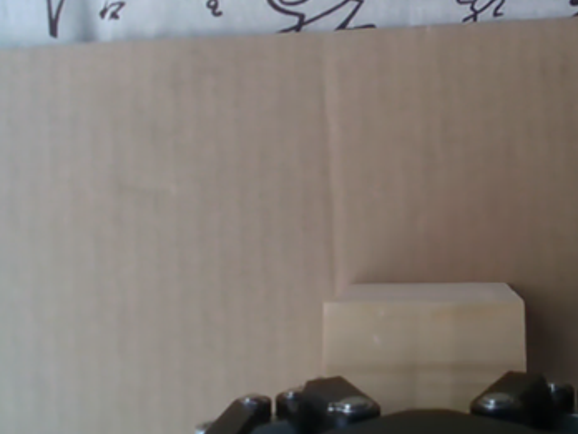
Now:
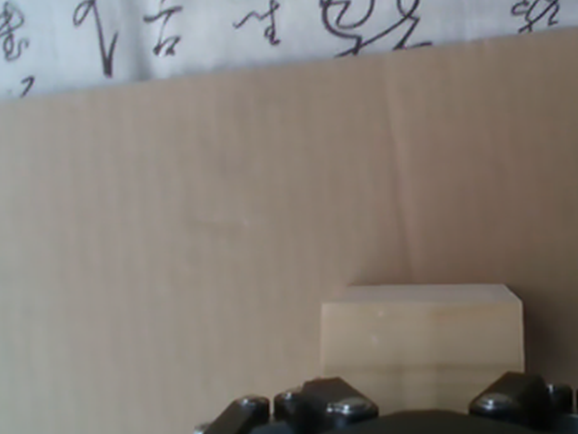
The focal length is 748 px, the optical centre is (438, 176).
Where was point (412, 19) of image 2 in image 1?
[356, 0]
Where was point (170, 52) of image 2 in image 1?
[114, 16]
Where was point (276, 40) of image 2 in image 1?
[218, 12]
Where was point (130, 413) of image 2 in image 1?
[46, 369]
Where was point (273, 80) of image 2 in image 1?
[212, 52]
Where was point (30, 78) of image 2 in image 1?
out of view
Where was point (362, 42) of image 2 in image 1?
[305, 20]
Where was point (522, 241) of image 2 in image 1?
[447, 231]
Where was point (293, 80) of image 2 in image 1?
[232, 53]
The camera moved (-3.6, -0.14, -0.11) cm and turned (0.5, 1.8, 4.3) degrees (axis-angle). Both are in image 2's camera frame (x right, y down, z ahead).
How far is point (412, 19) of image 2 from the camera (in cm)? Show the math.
Match in image 1: (356, 0)
Lens distortion: small
Without the rotation = (356, 0) rotated by (-0.5, -1.8, -4.3) degrees = (320, 14)
Disparity in x = 320 − 412 = -92 px
Pixels from centre = 320 − 438 = -118 px
Depth = (focal length × move right − pixels from centre × move ahead) ÷ disparity = (748 × (-3.6) − (-118) × (-0.11)) ÷ (-92) = (-2692.8 − 12.98) ÷ (-92) = -2705.78 ÷ (-92) = 29.4 cm
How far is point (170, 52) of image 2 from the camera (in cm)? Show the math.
Match in image 1: (114, 16)
Lens distortion: small
Without the rotation = (114, 16) rotated by (-0.5, -1.8, -4.3) degrees = (75, 46)
Disparity in x = 75 − 170 = -95 px
Pixels from centre = 75 − 438 = -363 px
Depth = (focal length × move right − pixels from centre × move ahead) ÷ disparity = (748 × (-3.6) − (-363) × (-0.11)) ÷ (-95) = (-2692.8 − 39.93) ÷ (-95) = -2732.73 ÷ (-95) = 28.8 cm
